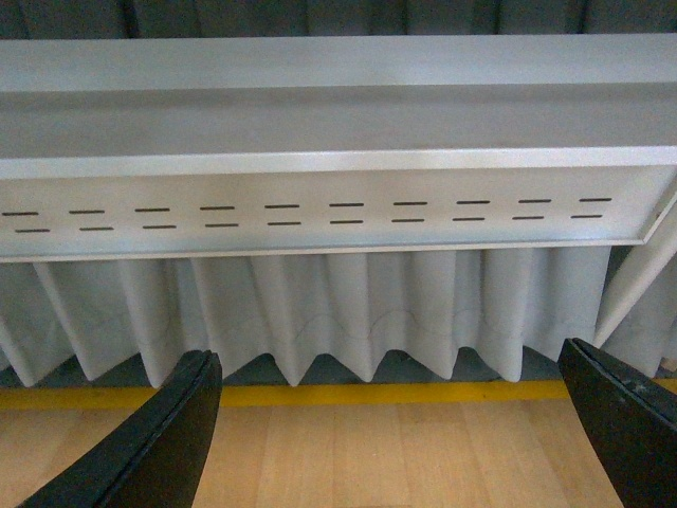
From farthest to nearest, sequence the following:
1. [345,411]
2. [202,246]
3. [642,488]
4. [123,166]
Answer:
[345,411], [202,246], [123,166], [642,488]

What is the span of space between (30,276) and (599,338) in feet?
3.08

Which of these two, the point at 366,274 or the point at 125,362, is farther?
the point at 125,362

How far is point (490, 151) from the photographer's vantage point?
1.506 ft

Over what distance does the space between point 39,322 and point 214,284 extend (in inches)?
12.57

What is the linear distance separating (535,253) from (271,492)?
0.57 metres

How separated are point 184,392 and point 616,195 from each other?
611 mm

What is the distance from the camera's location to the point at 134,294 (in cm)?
67.9

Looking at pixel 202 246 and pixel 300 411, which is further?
pixel 300 411

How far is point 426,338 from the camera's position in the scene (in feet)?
2.27

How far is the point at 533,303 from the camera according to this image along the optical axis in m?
0.70

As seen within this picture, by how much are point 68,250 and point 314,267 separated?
364mm

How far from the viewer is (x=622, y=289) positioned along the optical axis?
68.2cm

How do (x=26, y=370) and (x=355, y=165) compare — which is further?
(x=26, y=370)

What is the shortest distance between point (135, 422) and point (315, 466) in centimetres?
69.7

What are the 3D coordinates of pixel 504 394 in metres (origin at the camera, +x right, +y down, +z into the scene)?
(0.323, 0.264, 0.820)

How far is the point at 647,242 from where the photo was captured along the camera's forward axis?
0.62m

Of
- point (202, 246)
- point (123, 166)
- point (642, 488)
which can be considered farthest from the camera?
point (202, 246)

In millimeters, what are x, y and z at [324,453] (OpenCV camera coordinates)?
(-25, 333, 718)

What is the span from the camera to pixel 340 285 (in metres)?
0.69

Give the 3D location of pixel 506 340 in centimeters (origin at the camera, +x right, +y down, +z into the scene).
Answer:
(25.8, 12.5, 64.8)

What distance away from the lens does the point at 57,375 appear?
2.697ft

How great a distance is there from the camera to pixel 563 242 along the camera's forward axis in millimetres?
602
